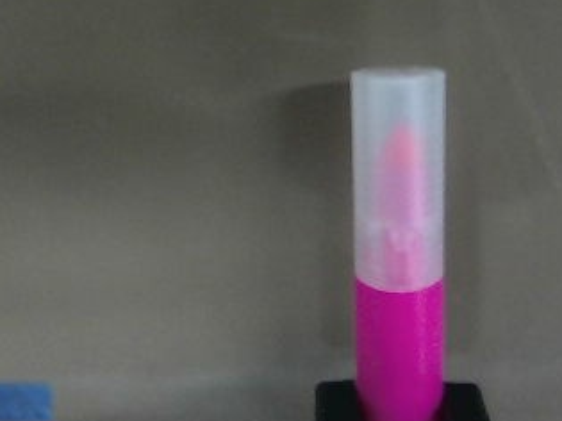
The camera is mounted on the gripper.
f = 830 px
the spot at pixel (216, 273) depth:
16.5 cm
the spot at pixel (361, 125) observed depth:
13.8 cm
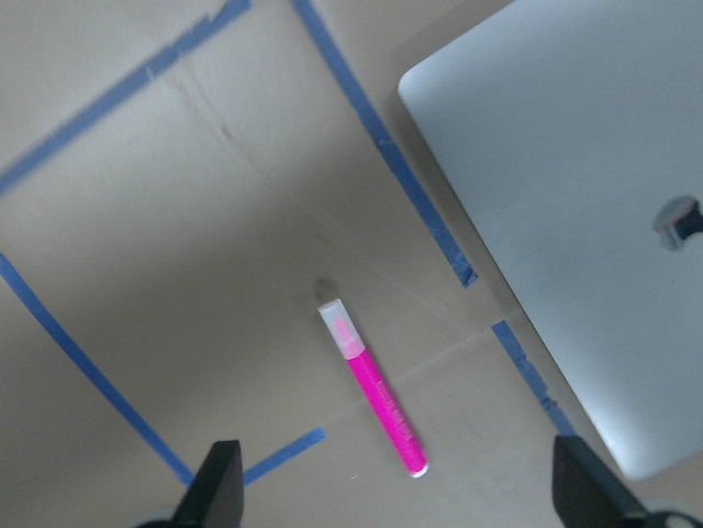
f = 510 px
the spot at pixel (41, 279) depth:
34.5 cm
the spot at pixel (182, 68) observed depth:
30.9 cm
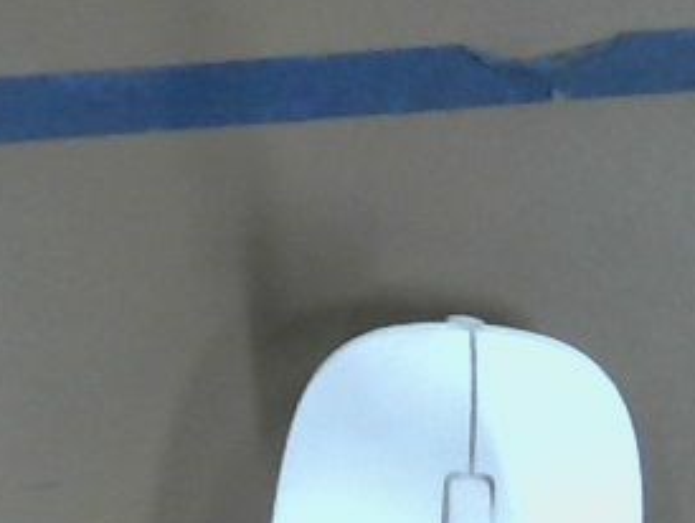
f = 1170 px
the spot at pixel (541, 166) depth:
18.2 cm
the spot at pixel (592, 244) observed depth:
18.6 cm
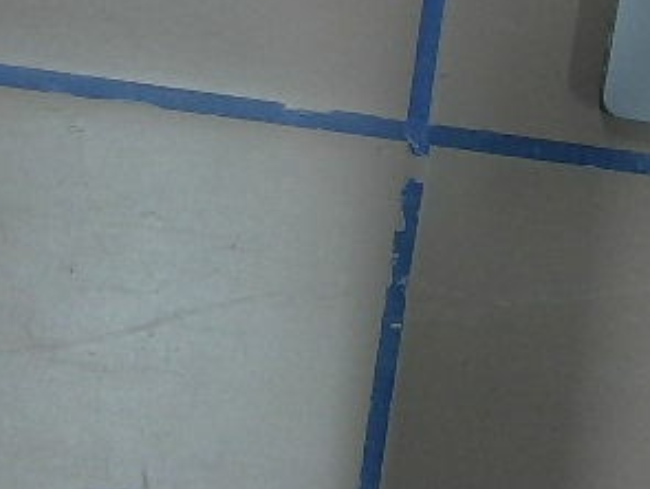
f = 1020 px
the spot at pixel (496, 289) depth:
48.2 cm
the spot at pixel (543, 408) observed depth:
49.1 cm
